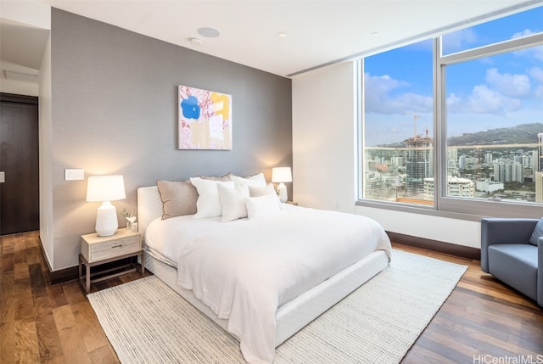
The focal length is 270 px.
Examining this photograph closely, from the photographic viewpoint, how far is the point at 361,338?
195cm

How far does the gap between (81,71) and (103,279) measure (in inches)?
88.4

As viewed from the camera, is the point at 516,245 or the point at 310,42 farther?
the point at 310,42

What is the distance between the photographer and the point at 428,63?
3.88m

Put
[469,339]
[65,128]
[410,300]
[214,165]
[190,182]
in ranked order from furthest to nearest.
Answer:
1. [214,165]
2. [190,182]
3. [65,128]
4. [410,300]
5. [469,339]

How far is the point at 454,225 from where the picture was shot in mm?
3635

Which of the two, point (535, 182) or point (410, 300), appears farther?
point (535, 182)

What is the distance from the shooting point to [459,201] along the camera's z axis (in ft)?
12.0

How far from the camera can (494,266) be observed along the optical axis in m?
2.74

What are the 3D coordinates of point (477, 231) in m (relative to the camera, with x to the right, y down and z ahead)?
(2.60, 0.62, 3.46)

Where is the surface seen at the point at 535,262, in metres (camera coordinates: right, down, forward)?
(2.24, 0.68, 2.32)

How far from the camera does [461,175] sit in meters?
3.69

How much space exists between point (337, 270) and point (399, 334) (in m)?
0.63

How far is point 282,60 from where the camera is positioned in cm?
436

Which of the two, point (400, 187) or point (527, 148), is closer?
point (527, 148)

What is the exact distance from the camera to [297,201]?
5.39m

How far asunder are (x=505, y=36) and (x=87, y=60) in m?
4.86

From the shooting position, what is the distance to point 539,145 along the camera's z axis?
314cm

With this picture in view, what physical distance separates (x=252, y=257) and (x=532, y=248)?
2.74 m

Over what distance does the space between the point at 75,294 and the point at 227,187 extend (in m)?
1.82

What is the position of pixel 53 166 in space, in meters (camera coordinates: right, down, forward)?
(-2.24, -0.16, 2.82)

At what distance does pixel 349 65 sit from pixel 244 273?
389 cm

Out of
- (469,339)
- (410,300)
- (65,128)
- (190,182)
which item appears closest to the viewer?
(469,339)
